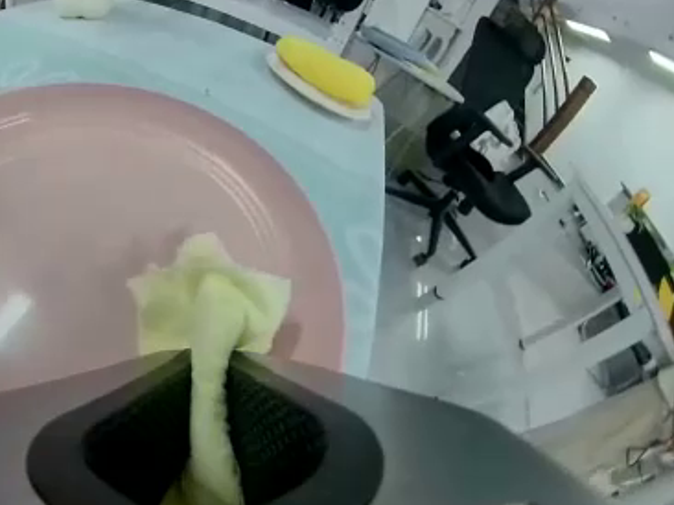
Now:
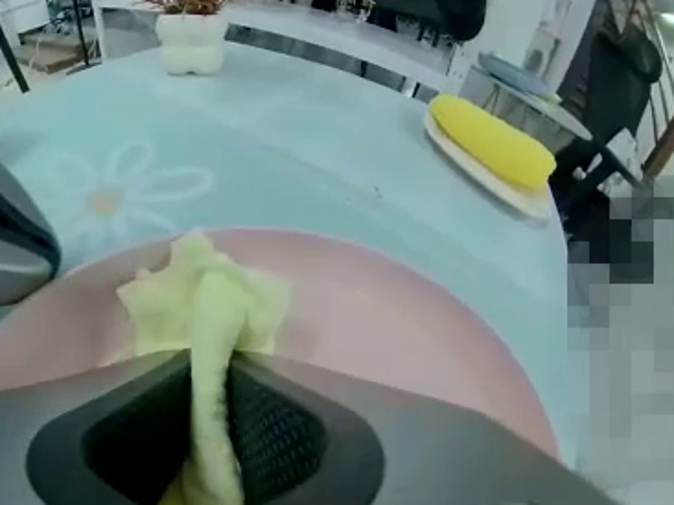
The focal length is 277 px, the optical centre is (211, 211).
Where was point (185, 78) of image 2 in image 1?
[73, 20]
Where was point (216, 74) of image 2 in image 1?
[101, 19]
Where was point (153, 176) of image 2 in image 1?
[34, 79]
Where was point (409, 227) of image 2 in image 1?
[226, 112]
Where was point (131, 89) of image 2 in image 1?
[27, 28]
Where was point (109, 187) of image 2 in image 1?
[0, 87]
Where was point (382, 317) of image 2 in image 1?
[176, 141]
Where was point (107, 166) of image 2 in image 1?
[0, 75]
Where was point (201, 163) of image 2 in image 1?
[73, 72]
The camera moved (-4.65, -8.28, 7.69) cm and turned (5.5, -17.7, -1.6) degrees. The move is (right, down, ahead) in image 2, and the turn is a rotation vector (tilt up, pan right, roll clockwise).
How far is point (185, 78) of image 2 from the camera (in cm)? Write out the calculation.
In image 1: (73, 20)
Lens distortion: too large to triangulate
Depth by eye ≈ 35.6 cm
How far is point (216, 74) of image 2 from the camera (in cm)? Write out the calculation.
In image 1: (101, 19)
Lens distortion: too large to triangulate
Depth by eye ≈ 36.5 cm
